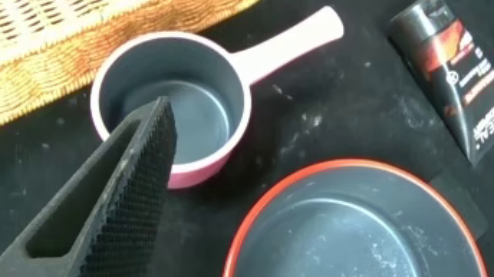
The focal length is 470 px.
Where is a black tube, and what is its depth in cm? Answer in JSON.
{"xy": [453, 71], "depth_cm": 34.8}
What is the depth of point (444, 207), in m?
0.268
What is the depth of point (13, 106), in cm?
27.8
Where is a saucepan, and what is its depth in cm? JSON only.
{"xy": [171, 65], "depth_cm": 30.4}
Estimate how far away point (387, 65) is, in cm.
37.4
